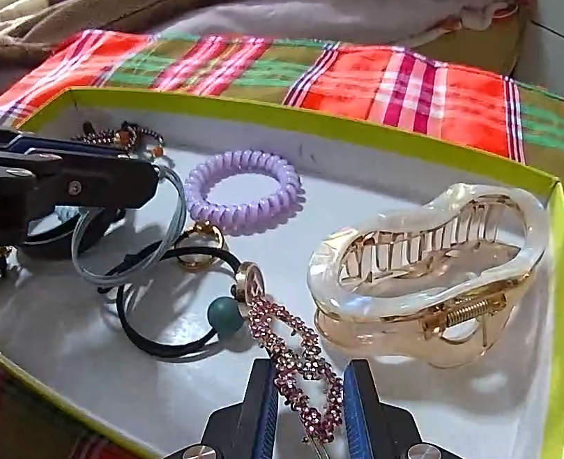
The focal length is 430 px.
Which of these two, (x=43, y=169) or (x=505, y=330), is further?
(x=505, y=330)

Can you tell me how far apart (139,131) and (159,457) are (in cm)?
18.1

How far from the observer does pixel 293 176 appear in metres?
0.195

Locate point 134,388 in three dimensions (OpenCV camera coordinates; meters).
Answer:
(-0.052, 0.055, 0.137)

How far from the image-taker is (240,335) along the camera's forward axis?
0.150m

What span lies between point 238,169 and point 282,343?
10.1cm

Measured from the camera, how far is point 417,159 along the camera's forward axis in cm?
18.1

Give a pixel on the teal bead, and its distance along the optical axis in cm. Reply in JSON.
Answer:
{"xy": [225, 315], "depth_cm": 14.3}

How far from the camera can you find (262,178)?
205mm

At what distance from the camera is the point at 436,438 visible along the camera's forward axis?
0.120 meters

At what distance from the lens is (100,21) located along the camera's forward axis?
46.1 centimetres

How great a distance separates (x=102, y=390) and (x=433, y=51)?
2.297ft

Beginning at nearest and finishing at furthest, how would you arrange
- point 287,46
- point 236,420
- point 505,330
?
point 236,420 < point 505,330 < point 287,46

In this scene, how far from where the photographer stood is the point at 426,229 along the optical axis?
136mm

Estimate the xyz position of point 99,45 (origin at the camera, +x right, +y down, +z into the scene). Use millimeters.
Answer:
(-167, -169, 341)

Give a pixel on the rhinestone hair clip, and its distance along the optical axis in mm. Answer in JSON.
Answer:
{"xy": [300, 360], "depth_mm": 133}

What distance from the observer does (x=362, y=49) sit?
0.979 ft

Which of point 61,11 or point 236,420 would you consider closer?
point 236,420

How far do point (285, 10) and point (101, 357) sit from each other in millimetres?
487
